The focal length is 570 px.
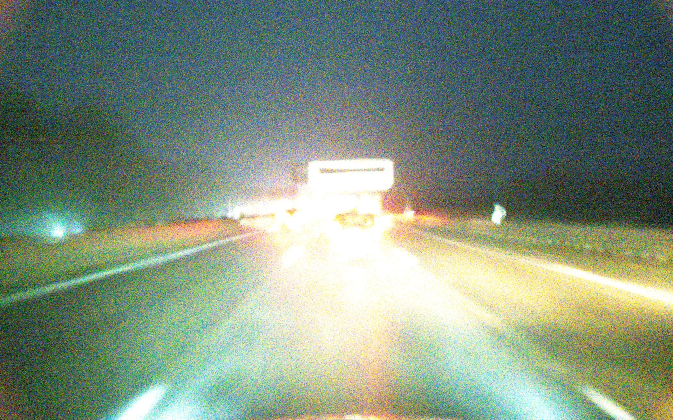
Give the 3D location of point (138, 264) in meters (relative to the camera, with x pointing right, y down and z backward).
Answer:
(-5.52, 1.51, -15.33)

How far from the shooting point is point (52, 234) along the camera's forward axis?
13.6 m

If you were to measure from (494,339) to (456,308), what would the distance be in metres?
2.13

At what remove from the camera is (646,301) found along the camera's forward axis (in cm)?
996

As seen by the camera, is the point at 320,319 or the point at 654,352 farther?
the point at 320,319

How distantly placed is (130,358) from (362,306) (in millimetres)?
4163

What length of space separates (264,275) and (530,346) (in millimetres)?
7804

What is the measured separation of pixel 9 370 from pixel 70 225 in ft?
35.9

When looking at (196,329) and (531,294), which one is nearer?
(196,329)

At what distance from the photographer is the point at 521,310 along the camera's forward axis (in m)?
8.75

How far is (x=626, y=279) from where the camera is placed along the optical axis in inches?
512

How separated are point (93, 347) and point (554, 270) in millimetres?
12183

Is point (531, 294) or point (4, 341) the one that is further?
point (531, 294)

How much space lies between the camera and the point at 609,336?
23.5 ft

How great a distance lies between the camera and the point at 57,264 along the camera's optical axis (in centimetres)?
1338

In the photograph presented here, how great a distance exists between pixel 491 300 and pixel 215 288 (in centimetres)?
518

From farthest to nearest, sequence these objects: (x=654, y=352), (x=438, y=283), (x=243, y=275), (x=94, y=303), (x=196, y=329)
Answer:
1. (x=243, y=275)
2. (x=438, y=283)
3. (x=94, y=303)
4. (x=196, y=329)
5. (x=654, y=352)

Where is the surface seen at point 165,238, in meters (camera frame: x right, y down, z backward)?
(-6.84, 1.18, -21.93)

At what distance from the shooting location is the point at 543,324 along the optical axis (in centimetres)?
778

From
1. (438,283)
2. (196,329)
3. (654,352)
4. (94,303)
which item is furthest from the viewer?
(438,283)

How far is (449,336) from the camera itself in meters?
6.98

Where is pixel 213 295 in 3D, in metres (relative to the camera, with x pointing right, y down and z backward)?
(-2.30, 1.52, -10.11)

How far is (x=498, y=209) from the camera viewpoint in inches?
1382
